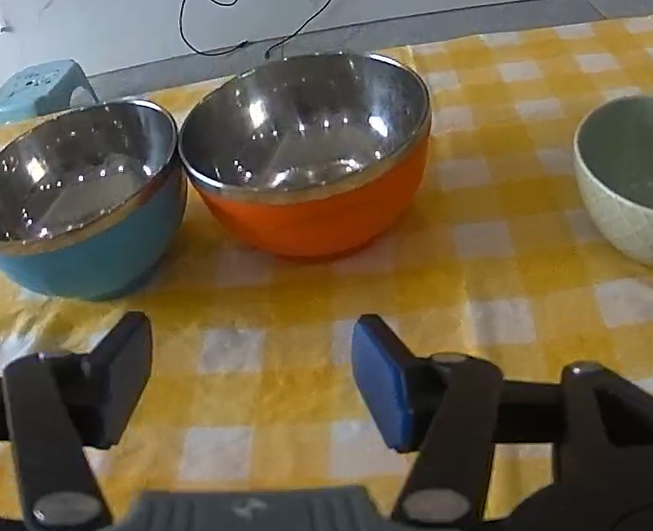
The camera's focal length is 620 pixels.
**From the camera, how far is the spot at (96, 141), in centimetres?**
35.3cm

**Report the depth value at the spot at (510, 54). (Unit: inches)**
18.0in

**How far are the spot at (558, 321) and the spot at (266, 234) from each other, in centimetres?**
14.4cm

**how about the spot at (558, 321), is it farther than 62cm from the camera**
No

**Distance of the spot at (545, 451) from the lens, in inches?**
9.2in

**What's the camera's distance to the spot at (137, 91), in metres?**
1.436m

